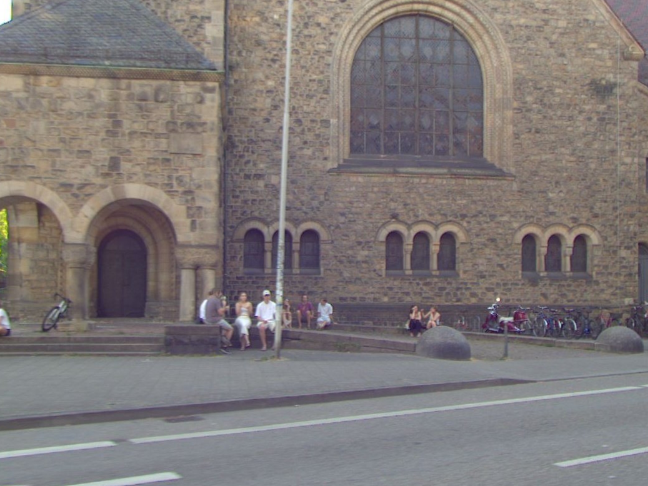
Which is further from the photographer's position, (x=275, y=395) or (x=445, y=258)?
(x=445, y=258)

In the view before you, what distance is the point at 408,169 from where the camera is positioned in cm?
2361

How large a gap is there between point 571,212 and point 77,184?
60.1 ft

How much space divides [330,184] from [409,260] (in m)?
4.14

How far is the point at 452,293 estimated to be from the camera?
2347 centimetres

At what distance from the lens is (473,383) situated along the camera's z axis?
432 inches

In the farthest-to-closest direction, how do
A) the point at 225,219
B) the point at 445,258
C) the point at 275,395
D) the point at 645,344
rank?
the point at 445,258
the point at 225,219
the point at 645,344
the point at 275,395

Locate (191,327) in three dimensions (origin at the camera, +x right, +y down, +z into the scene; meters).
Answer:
(-2.95, 1.80, 13.42)

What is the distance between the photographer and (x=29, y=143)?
583 inches

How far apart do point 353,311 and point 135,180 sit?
1041cm

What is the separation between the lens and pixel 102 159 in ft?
49.5

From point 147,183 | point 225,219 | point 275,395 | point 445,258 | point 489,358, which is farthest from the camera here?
point 445,258

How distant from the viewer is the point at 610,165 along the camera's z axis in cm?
2498

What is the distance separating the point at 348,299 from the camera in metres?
22.8

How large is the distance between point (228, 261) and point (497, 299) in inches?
404

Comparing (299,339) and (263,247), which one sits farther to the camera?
(263,247)

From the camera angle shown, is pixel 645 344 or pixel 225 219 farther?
pixel 225 219

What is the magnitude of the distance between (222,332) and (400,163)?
1211 cm

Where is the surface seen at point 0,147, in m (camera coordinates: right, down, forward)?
(-7.82, -2.22, 14.64)

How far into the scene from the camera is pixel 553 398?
9.19 m

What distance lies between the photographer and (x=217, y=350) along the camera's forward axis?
13.5 metres

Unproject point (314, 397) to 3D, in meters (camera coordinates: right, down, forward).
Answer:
(-0.16, 2.28, 9.33)

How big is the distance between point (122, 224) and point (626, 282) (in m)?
19.2
